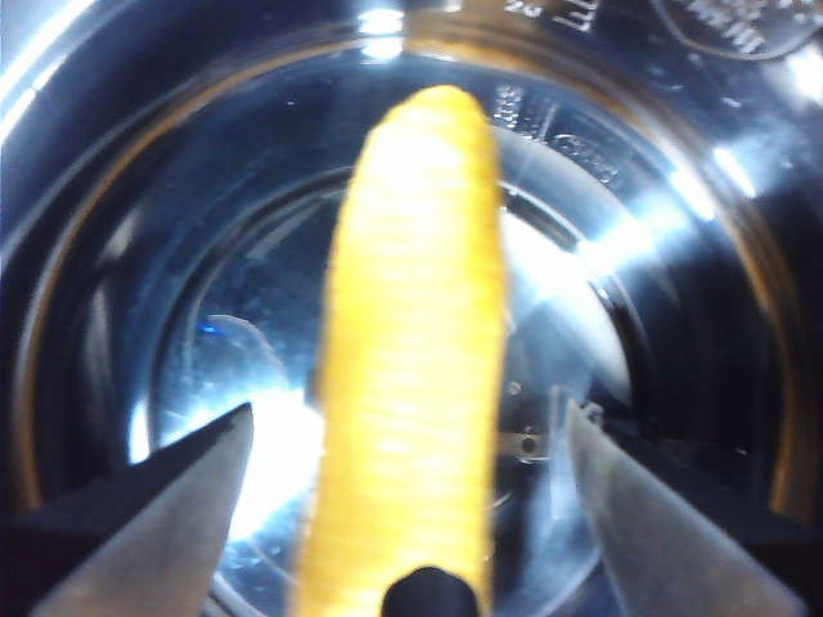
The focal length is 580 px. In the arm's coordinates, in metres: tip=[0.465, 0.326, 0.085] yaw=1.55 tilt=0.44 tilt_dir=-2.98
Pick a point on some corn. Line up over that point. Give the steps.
Corn: pixel (413, 373)
Where the gripper would land: (421, 418)
Error right in the image ≈ 0.002 m
Error up in the image ≈ 0.012 m
Image right, in the arm's axes = (cos(yaw), sin(yaw)) = (cos(1.55), sin(1.55)) = (0.021, 1.000)
Image up, in the arm's axes = (-sin(yaw), cos(yaw)) = (-1.000, 0.021)
Move = error right × image right + error up × image up = 0.002 × (0.021, 1.000) + 0.012 × (-1.000, 0.021) = (-0.012, 0.002) m
Goal = tip + move = (0.465, 0.326) + (-0.012, 0.002) = (0.453, 0.328) m
Distance to move = √((-0.012)² + 0.002²) = 0.012 m
Already lined up (within 0.02 m)? 0.012 < 0.02, so yes
